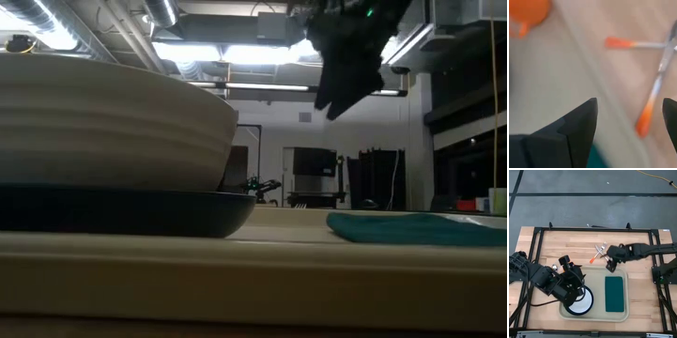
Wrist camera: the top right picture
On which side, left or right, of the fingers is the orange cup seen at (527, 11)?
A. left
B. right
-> A
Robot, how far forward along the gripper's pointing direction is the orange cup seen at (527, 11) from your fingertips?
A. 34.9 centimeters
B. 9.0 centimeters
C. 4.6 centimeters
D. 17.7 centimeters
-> D
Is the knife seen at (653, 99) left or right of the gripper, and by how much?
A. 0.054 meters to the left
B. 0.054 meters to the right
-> B
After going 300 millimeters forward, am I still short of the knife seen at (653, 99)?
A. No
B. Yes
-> A
